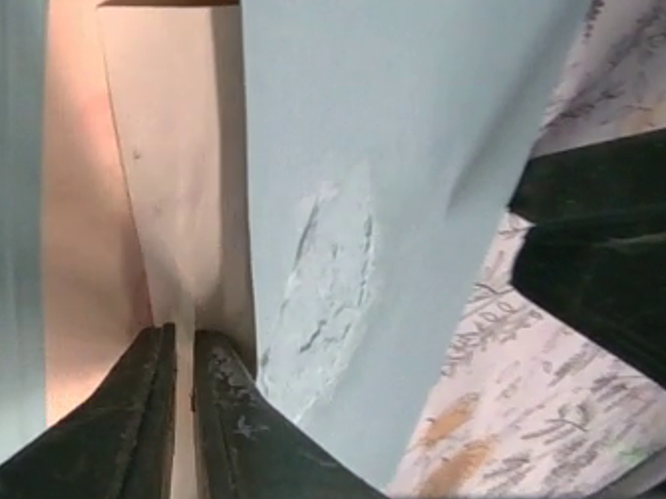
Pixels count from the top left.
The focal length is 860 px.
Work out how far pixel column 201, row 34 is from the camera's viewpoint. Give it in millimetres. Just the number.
116
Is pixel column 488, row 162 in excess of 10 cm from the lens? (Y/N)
Y
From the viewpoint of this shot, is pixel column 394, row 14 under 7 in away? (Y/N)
Y
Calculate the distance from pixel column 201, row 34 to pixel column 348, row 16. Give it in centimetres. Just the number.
2.6
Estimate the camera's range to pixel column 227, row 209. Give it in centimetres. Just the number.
14.1
